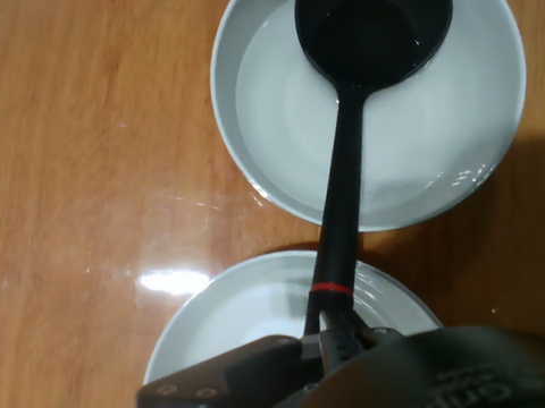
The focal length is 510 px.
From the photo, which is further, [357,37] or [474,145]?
[357,37]

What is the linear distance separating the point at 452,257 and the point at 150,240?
217 millimetres

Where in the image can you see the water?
(279, 124)

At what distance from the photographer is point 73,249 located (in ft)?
1.207

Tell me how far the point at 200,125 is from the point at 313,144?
8.5cm

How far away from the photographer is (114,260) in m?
0.368

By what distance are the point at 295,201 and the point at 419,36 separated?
13.7 centimetres

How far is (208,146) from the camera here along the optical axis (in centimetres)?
37.6

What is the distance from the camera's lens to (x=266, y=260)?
0.289 m

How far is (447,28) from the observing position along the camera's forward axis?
13.13 inches

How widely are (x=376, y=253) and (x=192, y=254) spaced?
13.2cm

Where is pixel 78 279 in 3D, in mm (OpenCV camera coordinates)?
(-140, 54, 366)

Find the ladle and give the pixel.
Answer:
(353, 137)

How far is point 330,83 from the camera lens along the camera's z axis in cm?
34.1

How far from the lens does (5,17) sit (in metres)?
0.381

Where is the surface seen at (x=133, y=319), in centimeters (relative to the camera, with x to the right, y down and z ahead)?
(-10.0, 8.3, 36.5)

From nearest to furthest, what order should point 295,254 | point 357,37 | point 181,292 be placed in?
point 295,254 → point 357,37 → point 181,292

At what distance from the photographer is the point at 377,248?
37.1cm
